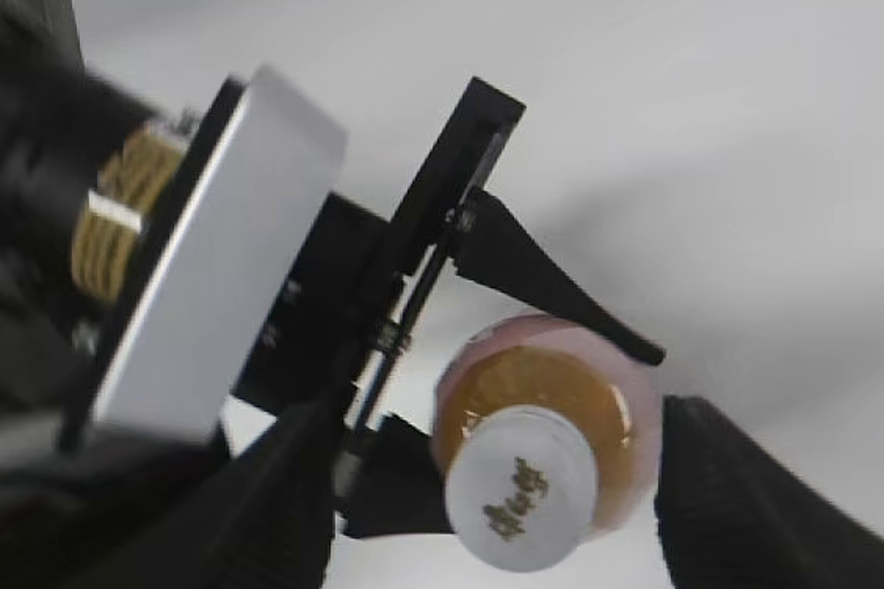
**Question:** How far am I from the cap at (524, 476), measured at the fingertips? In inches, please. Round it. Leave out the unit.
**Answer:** 1

